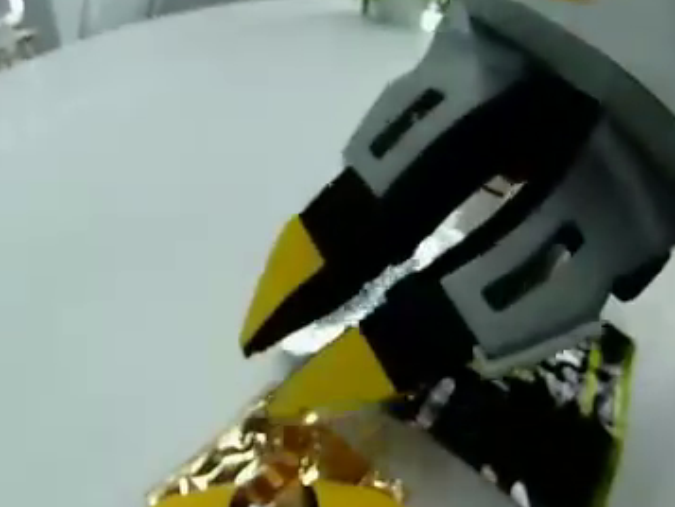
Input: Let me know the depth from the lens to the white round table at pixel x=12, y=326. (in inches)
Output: Depth: 5.7 inches.
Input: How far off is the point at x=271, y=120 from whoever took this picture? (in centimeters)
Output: Depth: 32.4 centimeters.
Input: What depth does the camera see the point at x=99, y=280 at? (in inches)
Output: Roughly 6.9 inches.
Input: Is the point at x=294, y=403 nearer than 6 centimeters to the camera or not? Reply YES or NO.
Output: NO
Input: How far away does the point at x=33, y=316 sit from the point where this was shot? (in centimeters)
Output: The camera is 15.2 centimeters from the point at x=33, y=316.
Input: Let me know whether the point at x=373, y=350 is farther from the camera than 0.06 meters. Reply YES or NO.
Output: YES
